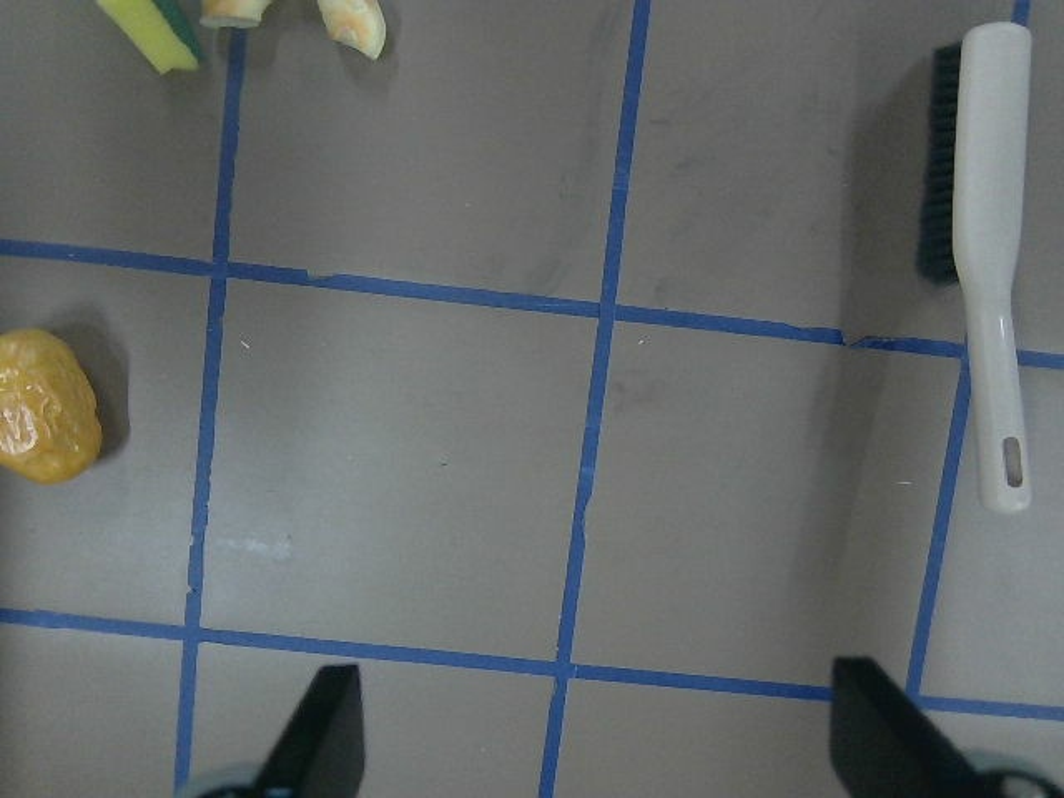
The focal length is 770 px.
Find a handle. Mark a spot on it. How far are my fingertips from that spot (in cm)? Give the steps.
Where the fingertips would meet: pixel (594, 682), depth ≈ 16.0 cm
Handle: pixel (991, 339), depth ≈ 43.9 cm
Forward = object depth - fingertip depth = 43.9 - 16.0 = 27.9 cm
Right of the fingertips ≈ 24.7 cm
Down from the fingertips ≈ -9.1 cm
Distance = sqrt(forward^2 + right^2 + down^2) = sqrt(27.9^2 + 24.7^2 + (-9.1)^2) = 38.4 cm
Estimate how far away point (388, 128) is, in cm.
47.4
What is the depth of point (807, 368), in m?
0.50
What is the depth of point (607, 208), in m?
0.48
